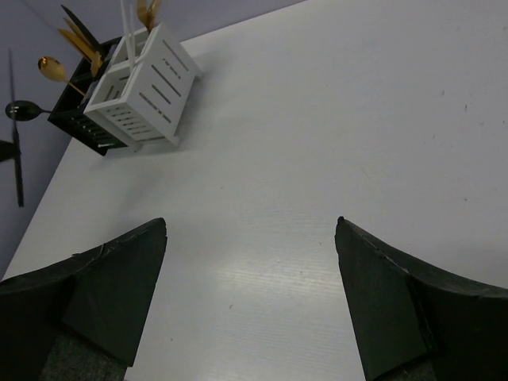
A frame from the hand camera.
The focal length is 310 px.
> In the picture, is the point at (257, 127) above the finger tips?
yes
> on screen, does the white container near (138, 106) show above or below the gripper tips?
above
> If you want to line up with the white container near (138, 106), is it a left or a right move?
left
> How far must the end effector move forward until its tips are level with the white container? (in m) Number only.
0.337
